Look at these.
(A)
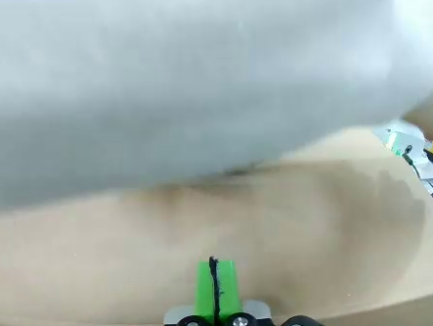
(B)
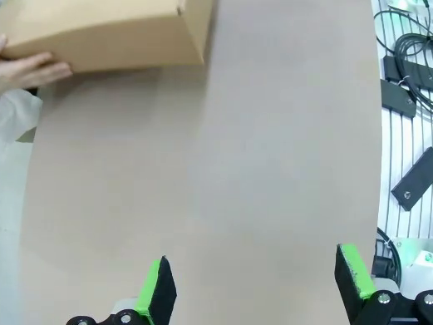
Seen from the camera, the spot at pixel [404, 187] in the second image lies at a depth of 21 inches.
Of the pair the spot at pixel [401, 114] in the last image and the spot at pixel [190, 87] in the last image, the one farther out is the spot at pixel [401, 114] in the last image.
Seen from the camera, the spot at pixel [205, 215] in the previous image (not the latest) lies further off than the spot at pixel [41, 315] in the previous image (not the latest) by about 3 inches.
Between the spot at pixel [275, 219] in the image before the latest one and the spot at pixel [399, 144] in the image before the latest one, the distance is 24 inches.
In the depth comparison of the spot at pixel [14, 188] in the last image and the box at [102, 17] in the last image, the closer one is the box at [102, 17] in the last image.
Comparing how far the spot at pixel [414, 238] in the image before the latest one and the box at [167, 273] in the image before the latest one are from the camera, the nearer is the box at [167, 273] in the image before the latest one.
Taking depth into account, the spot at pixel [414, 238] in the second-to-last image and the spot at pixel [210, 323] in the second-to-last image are 6 inches apart.
